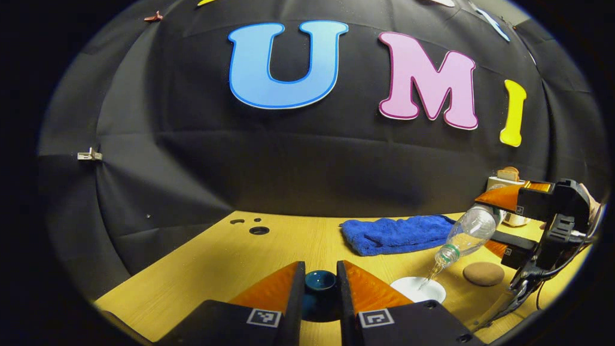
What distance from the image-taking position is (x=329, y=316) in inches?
3.63

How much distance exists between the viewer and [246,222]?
0.549m

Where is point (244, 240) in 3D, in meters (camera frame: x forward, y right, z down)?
(0.435, -0.157, 0.187)

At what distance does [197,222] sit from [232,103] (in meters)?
0.493

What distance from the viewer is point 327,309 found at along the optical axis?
0.096 meters

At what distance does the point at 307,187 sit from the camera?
0.563m

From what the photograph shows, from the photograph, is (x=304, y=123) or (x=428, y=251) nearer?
(x=428, y=251)

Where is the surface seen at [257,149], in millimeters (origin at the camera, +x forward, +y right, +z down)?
(516, -137, -73)

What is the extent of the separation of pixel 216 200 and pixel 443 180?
755mm

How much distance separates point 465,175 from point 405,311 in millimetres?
641

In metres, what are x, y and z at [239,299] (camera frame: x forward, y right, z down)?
(0.080, -0.039, 0.078)

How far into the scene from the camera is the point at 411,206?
546mm

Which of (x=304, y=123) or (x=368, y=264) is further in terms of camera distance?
(x=304, y=123)

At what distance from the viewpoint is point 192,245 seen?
14.44 inches

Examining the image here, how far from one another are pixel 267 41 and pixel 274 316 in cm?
57.8

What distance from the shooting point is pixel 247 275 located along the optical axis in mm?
286

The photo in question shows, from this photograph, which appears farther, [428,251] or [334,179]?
[334,179]

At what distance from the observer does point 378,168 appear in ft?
1.679

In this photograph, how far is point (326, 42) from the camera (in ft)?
1.286

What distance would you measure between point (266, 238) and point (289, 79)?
1.473ft

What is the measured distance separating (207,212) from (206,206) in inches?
1.10
